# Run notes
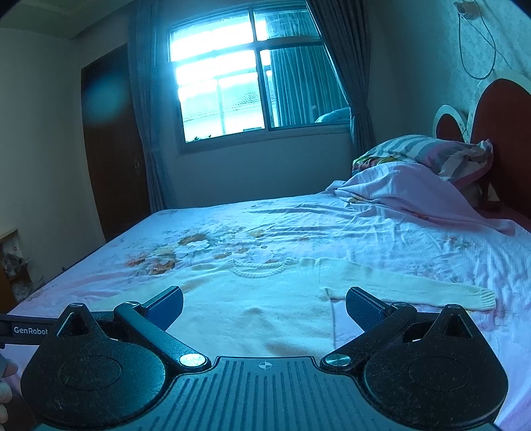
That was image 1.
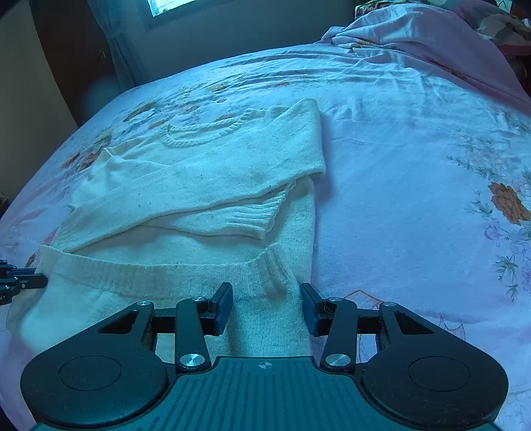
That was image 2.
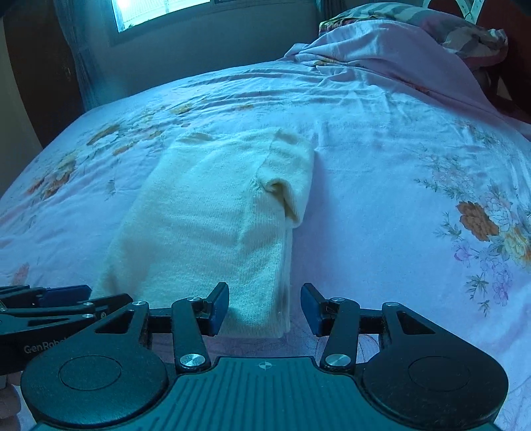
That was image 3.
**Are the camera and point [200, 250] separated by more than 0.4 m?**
No.

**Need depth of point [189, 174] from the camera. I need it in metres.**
Approx. 0.25 m.

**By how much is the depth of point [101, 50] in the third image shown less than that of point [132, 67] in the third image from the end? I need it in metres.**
0.56 m.

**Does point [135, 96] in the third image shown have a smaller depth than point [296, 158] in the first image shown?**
Yes.

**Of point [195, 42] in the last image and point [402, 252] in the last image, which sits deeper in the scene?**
Point [195, 42] in the last image.

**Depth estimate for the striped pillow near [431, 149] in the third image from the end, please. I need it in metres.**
Approx. 0.86 m.

